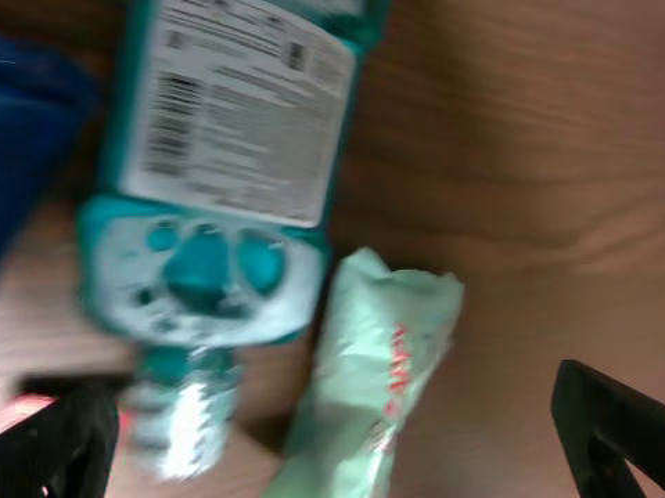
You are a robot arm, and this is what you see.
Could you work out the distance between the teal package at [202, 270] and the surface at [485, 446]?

22.2 centimeters

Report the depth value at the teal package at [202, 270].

12.0 centimeters

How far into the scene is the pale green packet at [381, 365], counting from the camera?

15.6 centimeters

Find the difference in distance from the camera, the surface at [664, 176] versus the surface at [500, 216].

8.3 centimeters

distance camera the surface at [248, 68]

11.5 centimeters

